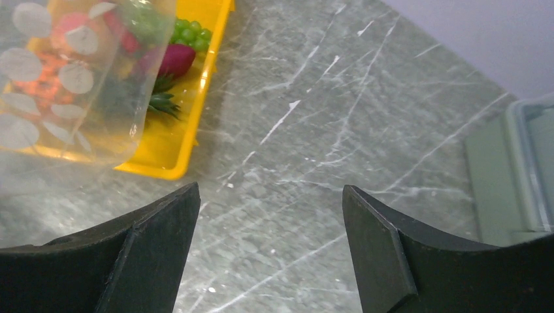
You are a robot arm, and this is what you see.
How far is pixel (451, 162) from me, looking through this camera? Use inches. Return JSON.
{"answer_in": 18.2}
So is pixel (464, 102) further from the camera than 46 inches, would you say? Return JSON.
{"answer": false}
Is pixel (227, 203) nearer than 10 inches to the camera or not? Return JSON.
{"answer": false}
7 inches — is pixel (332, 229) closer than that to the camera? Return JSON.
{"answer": false}
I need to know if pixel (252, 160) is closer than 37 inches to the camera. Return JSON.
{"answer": true}
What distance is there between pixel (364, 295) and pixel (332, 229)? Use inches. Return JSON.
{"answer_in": 12.2}
